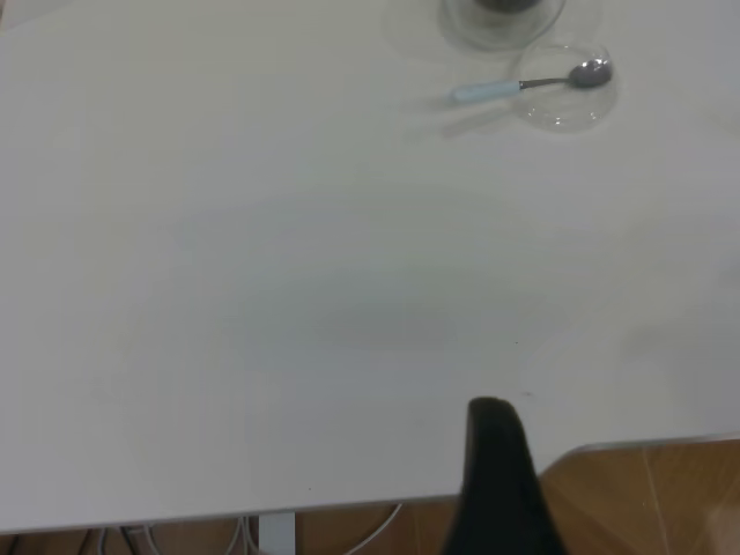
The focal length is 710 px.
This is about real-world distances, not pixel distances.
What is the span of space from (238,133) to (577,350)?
315 mm

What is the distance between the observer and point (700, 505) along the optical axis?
1.145 m

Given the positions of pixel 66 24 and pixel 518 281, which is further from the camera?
pixel 66 24

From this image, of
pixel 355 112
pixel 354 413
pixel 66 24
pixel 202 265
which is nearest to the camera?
pixel 354 413

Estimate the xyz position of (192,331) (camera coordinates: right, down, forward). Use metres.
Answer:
(-0.132, 0.033, 0.507)

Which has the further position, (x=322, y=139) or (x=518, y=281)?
(x=322, y=139)

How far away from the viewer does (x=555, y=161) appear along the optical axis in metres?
0.551

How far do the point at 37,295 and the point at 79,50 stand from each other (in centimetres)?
23.3

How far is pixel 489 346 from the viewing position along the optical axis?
0.491 metres

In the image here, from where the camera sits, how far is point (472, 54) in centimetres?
59.9

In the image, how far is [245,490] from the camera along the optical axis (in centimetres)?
45.9

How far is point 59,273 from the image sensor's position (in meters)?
0.531

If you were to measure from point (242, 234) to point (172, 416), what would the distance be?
0.474 ft

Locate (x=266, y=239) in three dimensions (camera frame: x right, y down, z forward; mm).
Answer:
(-84, -35, 535)

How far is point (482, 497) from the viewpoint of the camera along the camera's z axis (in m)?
0.106

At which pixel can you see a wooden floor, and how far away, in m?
(659, 498), 1.152 m

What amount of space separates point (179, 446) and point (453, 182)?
0.911 feet

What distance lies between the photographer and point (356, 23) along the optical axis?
0.620 m
